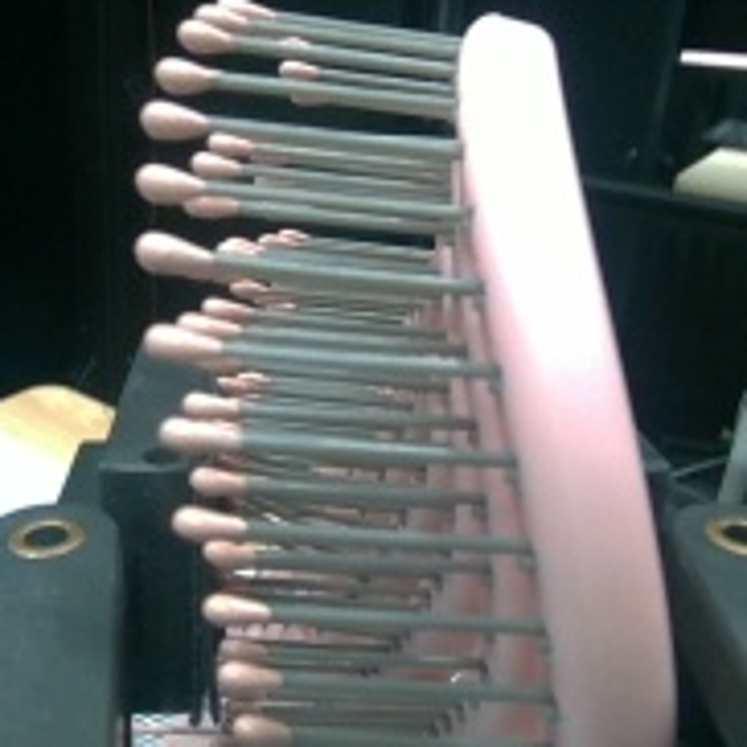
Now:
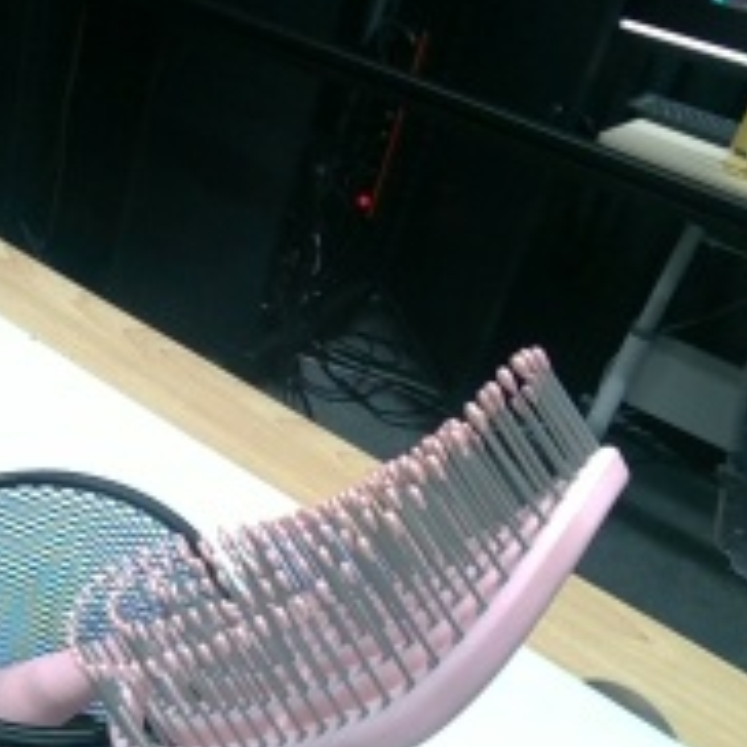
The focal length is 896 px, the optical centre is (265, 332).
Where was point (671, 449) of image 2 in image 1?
out of view
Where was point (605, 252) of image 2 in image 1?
[713, 285]
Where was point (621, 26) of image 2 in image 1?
[682, 61]
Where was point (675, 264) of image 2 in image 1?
out of view
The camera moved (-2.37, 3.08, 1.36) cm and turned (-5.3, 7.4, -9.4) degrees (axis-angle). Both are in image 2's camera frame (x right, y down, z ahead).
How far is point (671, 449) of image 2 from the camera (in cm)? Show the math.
Match in image 1: out of view, so can't triangulate
Estimated depth: about 193.3 cm
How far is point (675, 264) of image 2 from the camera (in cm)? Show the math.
Match in image 1: out of view, so can't triangulate
Estimated depth: about 145.8 cm
